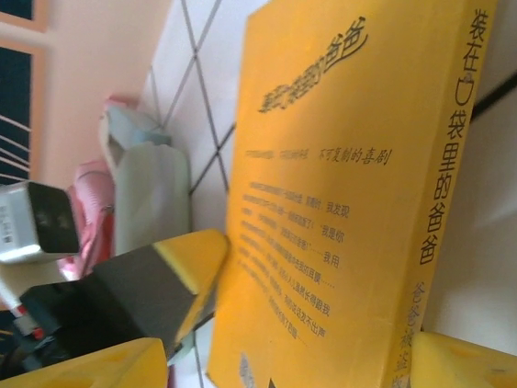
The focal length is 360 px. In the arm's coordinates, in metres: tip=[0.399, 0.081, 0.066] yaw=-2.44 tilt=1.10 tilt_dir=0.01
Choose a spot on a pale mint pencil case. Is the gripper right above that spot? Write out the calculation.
Pale mint pencil case: at (153, 199)
Where the gripper would land: (354, 343)
Offset right in the image ≈ -0.184 m
Offset up in the image ≈ 0.075 m
Image right, in the arm's axes = (cos(yaw), sin(yaw)) = (cos(-2.44), sin(-2.44)) = (-0.764, -0.645)
Image up, in the arm's axes = (-sin(yaw), cos(yaw)) = (0.645, -0.764)
Move = offset right * image right + offset up * image up = -0.184 * (-0.764, -0.645) + 0.075 * (0.645, -0.764) = (0.189, 0.061) m
Target = tip + move = (0.399, 0.081) + (0.189, 0.061) = (0.588, 0.142) m
Length of the move = sqrt(0.189^2 + 0.061^2) = 0.199 m
Lined up (within 0.02 m)? 0.199 >= 0.02, so no
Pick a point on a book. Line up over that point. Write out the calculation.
Book: at (332, 245)
Where the gripper would land: (354, 343)
Offset right in the image ≈ -0.012 m
Offset up in the image ≈ 0.029 m
Image right, in the arm's axes = (cos(yaw), sin(yaw)) = (cos(-2.44), sin(-2.44)) = (-0.764, -0.645)
Image up, in the arm's axes = (-sin(yaw), cos(yaw)) = (0.645, -0.764)
Move = offset right * image right + offset up * image up = -0.012 * (-0.764, -0.645) + 0.029 * (0.645, -0.764) = (0.028, -0.014) m
Target = tip + move = (0.399, 0.081) + (0.028, -0.014) = (0.427, 0.067) m
Length of the move = sqrt(0.028^2 + (-0.014)^2) = 0.031 m
Lined up before the move (within 0.02 m)? 0.031 >= 0.02, so no
